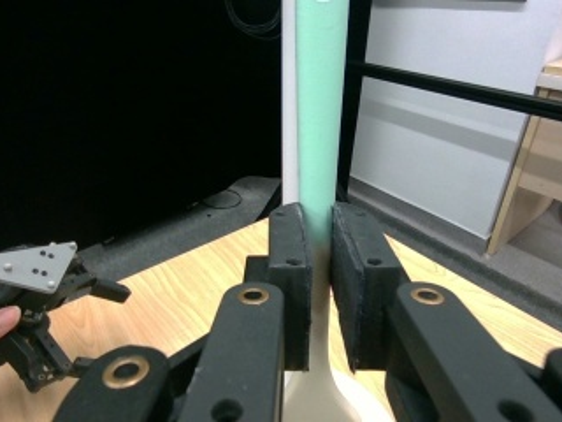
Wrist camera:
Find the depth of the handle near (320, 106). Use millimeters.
It's roughly 86 mm from the lens.
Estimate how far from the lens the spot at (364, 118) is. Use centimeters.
Roughly 183.6 cm from the viewpoint.
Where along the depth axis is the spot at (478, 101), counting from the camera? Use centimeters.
About 104.7 cm.
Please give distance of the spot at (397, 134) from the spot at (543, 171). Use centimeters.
About 59.6 cm.
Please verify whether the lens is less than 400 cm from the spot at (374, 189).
Yep.
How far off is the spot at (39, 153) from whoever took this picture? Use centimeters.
Maybe 129.6 cm.
